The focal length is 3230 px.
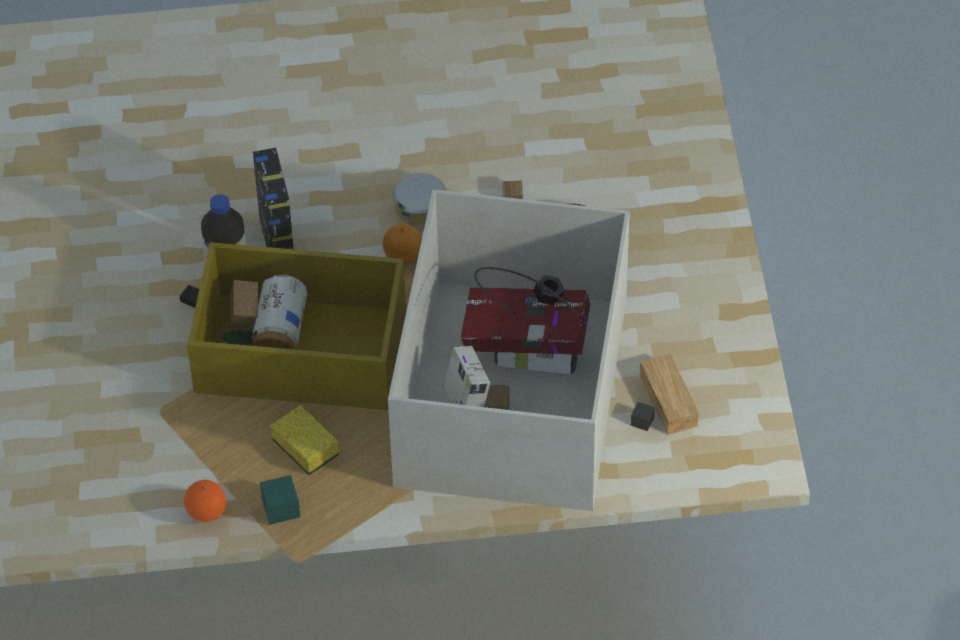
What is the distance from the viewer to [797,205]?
20.075 ft

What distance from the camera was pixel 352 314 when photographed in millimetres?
5019

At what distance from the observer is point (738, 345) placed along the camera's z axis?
16.325 ft

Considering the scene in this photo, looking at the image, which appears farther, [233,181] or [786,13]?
[786,13]

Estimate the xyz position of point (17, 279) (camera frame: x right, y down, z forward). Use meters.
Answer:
(-0.726, -0.064, 5.076)

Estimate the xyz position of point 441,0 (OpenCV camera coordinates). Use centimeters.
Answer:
(-6.5, -53.7, 543.5)

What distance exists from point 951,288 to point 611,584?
3.005 ft

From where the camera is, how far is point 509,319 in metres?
4.87

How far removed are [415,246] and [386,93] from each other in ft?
1.21

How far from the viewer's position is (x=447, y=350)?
4973 millimetres

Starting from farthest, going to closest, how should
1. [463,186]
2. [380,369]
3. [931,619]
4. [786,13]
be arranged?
[786,13] → [931,619] → [463,186] → [380,369]

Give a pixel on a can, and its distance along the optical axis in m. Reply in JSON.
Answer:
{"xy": [415, 196], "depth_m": 5.124}

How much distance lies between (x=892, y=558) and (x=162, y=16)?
1567mm

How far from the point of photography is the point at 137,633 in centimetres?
554.8

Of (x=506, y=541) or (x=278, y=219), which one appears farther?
(x=506, y=541)

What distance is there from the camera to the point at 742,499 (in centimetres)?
479.8

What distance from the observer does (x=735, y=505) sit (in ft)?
15.76

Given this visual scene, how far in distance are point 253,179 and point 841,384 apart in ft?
4.14

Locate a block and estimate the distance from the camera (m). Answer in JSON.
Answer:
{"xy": [669, 394], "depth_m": 4.877}
